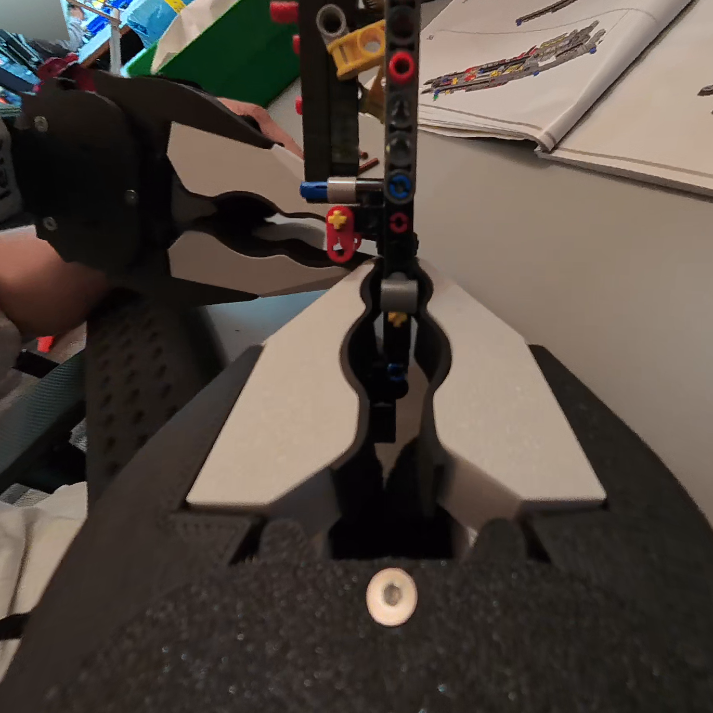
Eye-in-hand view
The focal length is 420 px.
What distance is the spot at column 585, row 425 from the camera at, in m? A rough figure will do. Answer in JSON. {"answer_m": 0.07}
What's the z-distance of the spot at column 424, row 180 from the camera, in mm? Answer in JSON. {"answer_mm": 279}
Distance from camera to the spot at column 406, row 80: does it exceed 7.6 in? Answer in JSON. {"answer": false}
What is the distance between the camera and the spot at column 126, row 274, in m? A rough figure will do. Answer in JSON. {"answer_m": 0.20}
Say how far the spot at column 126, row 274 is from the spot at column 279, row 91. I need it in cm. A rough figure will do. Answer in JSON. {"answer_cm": 45}
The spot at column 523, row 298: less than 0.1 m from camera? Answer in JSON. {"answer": false}
